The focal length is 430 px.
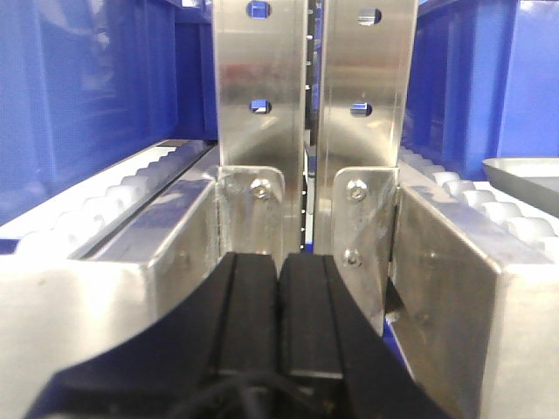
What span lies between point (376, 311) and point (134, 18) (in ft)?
1.171

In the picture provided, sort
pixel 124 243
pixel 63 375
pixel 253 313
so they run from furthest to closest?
pixel 124 243 > pixel 253 313 > pixel 63 375

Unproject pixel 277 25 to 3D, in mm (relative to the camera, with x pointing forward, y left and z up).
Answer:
(232, -4, 88)

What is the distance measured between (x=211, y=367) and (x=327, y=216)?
19.2cm

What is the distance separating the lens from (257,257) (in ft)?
0.371

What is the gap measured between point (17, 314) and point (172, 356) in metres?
0.085

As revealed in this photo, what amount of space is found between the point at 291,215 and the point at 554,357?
0.152m

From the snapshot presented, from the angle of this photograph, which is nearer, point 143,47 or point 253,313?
point 253,313

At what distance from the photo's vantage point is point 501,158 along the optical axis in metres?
0.385

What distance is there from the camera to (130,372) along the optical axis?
0.065 metres

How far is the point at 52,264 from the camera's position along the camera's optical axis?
0.128 m

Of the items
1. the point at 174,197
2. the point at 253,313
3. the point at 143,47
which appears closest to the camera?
the point at 253,313

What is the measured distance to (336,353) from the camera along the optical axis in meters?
0.074

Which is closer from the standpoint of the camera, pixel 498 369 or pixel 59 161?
pixel 498 369

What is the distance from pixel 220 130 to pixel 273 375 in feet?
0.663

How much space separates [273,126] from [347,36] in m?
0.062

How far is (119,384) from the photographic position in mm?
61

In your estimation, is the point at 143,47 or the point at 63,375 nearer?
the point at 63,375

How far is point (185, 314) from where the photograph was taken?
84mm

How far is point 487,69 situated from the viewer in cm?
37.3

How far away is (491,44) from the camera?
0.365 m

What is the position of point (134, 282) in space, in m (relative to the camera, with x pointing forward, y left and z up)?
(0.132, 0.041, -0.028)

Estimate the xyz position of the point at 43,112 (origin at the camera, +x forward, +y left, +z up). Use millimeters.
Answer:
(275, 143, 50)
